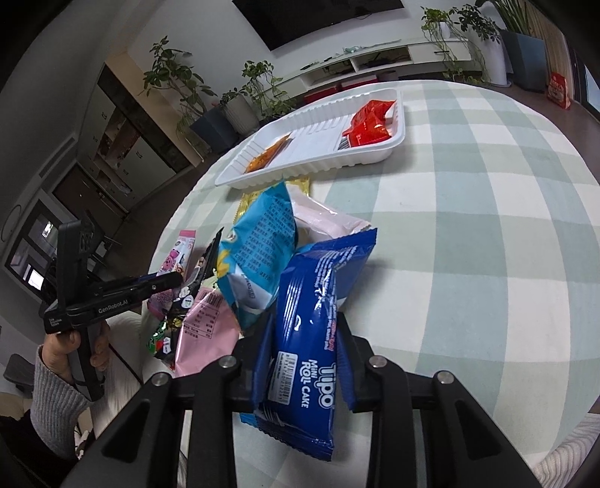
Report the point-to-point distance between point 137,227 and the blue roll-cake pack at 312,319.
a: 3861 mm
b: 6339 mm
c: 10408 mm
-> a
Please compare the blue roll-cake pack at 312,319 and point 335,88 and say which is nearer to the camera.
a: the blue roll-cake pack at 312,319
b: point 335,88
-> a
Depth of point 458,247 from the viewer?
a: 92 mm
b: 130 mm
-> b
